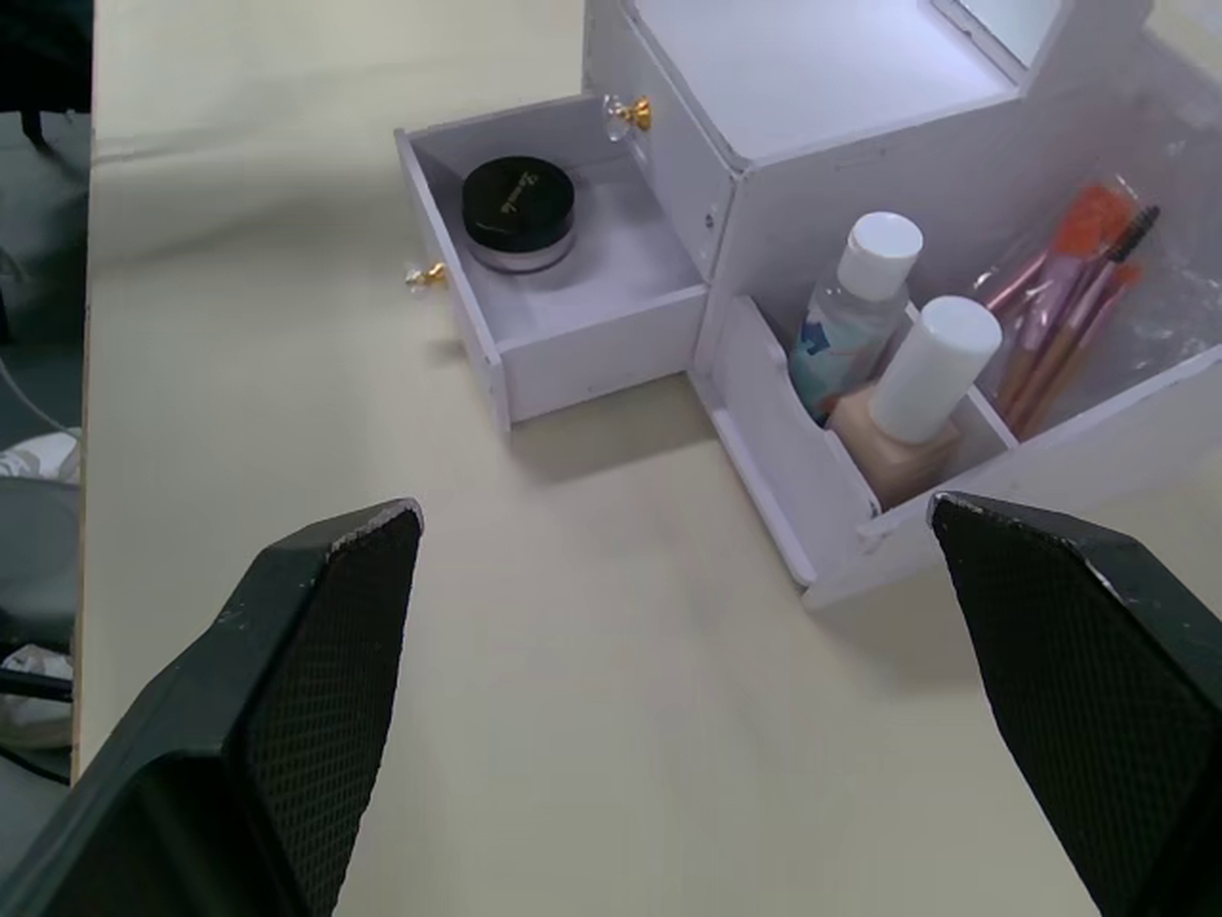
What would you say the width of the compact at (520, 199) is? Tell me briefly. Approximately 50 millimetres.
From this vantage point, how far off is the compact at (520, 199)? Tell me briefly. About 345 millimetres from the camera.
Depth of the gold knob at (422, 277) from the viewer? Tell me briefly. 334 millimetres or so.
